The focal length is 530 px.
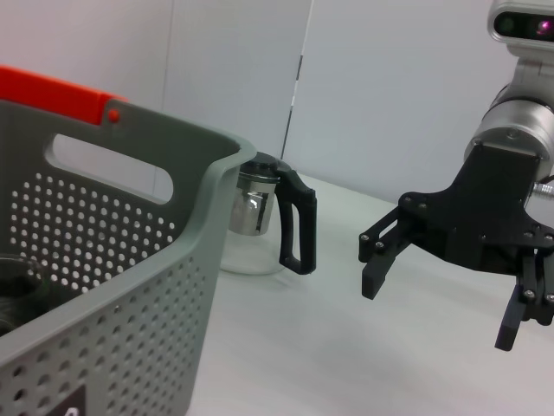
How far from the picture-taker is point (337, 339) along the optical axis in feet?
1.602

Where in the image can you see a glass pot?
[260,227]

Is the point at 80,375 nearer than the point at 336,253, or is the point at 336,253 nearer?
the point at 80,375

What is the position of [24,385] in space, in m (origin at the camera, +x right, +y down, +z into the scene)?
(-0.086, 0.061, 0.186)

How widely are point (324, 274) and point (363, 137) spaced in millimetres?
390

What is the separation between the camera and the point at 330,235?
72.1cm

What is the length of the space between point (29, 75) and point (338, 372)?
0.333 metres

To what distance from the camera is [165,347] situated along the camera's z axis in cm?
28.4

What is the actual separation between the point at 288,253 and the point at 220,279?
7.7cm

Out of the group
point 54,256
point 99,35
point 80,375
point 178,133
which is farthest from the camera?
point 99,35

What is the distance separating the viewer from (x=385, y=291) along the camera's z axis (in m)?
0.597

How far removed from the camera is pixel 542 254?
33.6 centimetres

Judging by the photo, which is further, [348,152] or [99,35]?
[348,152]

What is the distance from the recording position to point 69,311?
0.627 feet

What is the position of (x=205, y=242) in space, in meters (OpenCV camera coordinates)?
(-0.036, 0.017, 0.291)

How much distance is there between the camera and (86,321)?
206mm

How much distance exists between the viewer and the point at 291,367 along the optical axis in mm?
438

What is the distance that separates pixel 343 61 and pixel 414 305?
1.581 feet
